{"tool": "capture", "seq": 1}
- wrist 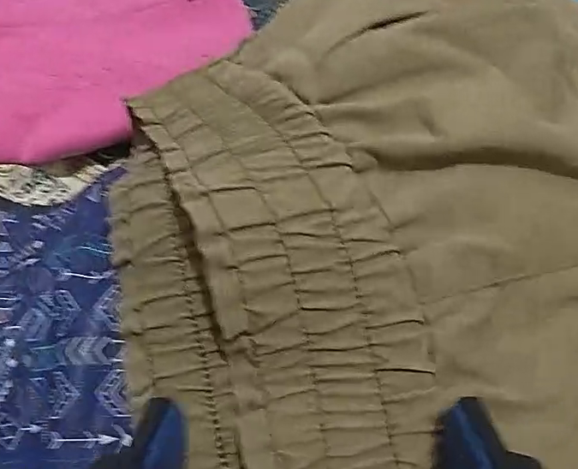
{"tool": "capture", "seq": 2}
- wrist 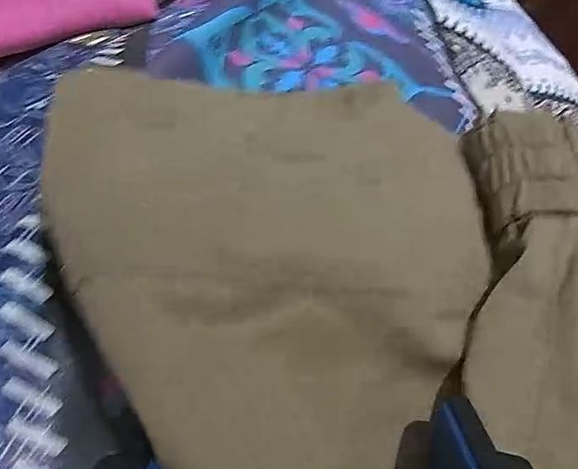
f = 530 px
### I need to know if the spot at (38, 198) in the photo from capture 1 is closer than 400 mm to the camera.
yes

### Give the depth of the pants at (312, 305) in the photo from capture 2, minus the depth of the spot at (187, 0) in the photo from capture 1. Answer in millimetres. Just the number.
-175

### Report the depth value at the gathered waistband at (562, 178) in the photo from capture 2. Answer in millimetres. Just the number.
163

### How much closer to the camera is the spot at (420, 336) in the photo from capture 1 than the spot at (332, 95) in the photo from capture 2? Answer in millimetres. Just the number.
59

